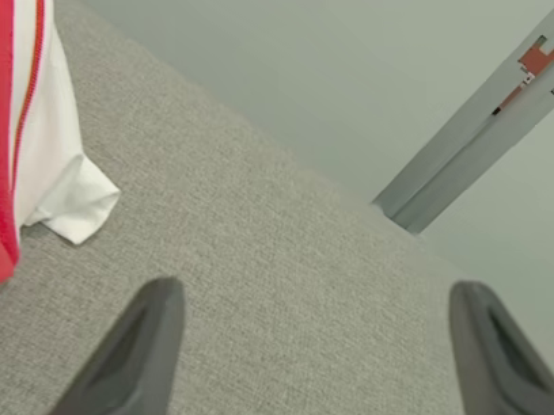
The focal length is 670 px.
From the camera, how far is the spot at (416, 269)? Tell me briefly. Answer: Around 44.2 cm.
Please give distance of the spot at (262, 214) from the spot at (435, 27). Tell me briefly. Answer: I'd say 42.1 cm.
For the spot at (141, 408) and the spot at (262, 214), whose distance to the camera is larger? Tell me briefly. Answer: It would be the spot at (262, 214).
